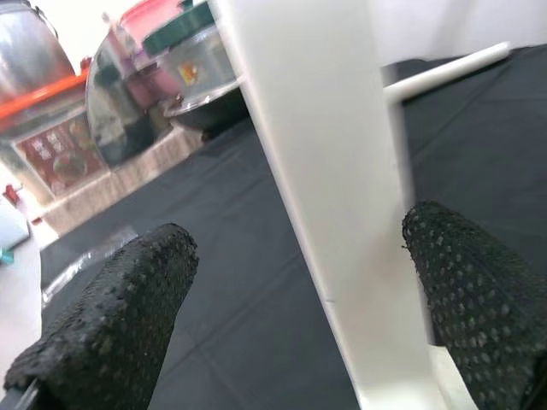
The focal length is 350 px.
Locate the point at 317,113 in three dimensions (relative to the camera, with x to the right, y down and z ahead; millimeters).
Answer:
(10, -23, 86)

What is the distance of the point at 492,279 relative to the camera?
0.208 ft

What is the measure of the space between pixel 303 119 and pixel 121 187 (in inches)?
40.63

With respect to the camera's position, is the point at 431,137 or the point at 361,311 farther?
the point at 431,137

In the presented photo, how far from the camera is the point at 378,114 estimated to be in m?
0.088

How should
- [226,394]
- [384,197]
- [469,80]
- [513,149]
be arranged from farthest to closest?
[469,80], [513,149], [226,394], [384,197]

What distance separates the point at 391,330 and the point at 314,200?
0.192ft

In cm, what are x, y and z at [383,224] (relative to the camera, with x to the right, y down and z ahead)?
(3.2, 0.6, 10.2)

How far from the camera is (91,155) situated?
0.973m

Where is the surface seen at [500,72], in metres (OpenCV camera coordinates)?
(0.341, -0.201, 0.522)

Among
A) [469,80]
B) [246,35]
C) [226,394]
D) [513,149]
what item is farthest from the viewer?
[469,80]

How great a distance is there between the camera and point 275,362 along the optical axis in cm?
26.5

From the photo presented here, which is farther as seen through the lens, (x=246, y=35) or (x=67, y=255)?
(x=67, y=255)

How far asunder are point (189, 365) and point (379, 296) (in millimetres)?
240

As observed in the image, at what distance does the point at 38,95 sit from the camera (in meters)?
0.906

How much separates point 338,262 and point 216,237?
362 mm

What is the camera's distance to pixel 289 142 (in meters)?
0.089

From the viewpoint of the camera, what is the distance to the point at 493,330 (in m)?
0.062

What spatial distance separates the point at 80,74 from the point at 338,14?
3.573 ft

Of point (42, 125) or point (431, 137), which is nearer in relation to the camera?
point (431, 137)

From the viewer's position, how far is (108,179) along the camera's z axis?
0.989m

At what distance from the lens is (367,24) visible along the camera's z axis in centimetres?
7.8
